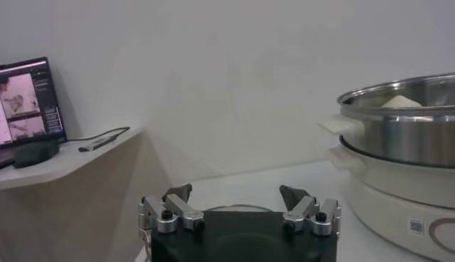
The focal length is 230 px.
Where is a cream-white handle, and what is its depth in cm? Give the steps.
Pixel: (342, 125)
Opposite edges: (318, 123), (363, 127)
Apparent span = sqrt((363 - 318)^2 + (127 - 123)^2) = 45 px
True span: about 7.4 cm
Depth = focal length * true span / apparent span = 230 * 7.4 / 45 = 37.8 cm
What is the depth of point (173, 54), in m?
0.668
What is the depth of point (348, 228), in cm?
41.5
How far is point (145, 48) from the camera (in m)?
0.671
